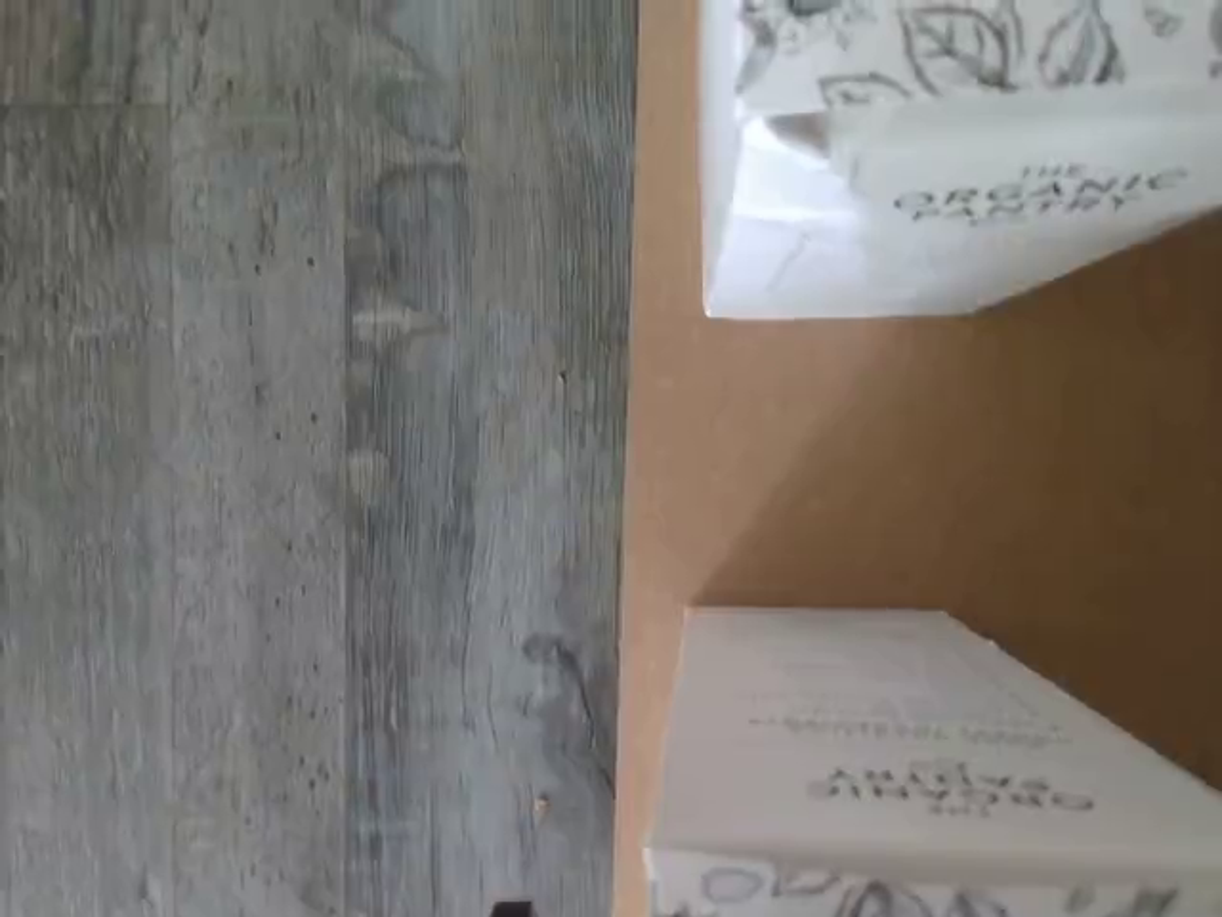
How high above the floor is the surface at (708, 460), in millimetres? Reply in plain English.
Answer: Its height is 70mm.
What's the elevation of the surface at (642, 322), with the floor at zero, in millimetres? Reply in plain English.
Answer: It's 69mm up.
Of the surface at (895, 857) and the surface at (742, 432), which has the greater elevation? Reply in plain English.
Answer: The surface at (895, 857) is higher.
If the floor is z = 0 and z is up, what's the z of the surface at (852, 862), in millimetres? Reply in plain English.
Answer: It's 256mm up.
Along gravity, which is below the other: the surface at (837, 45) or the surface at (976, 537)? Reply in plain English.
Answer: It's the surface at (976, 537).
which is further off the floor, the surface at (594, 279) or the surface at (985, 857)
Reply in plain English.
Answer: The surface at (985, 857) is higher.
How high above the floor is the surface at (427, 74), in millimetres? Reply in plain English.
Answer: It's 0mm up.
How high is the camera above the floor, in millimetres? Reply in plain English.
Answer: The camera is at 363mm.
